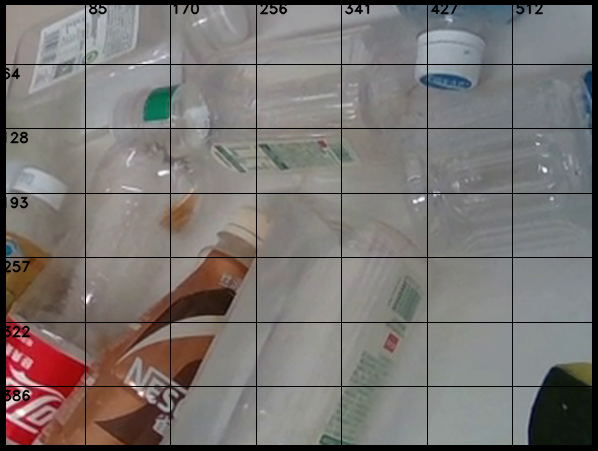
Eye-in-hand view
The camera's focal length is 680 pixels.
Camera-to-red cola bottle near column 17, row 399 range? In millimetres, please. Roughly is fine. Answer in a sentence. The red cola bottle near column 17, row 399 sits about 307 mm away.
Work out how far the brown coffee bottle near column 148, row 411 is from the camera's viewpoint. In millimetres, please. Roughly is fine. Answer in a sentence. It's 283 mm away.
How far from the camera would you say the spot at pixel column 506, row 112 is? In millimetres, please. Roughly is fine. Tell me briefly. Looks like 267 mm.
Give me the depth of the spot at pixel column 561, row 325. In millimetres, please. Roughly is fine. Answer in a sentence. Its depth is about 287 mm.
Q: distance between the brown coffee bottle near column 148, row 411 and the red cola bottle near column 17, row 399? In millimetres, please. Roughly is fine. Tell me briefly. Looks like 72 mm.
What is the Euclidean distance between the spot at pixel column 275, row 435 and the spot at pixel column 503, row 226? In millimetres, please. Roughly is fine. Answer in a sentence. I get 114 mm.
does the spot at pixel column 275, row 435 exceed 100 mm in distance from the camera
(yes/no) Yes
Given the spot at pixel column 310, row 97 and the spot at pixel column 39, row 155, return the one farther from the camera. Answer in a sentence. The spot at pixel column 39, row 155 is farther.
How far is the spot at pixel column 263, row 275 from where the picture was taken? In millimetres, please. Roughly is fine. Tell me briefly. About 283 mm.
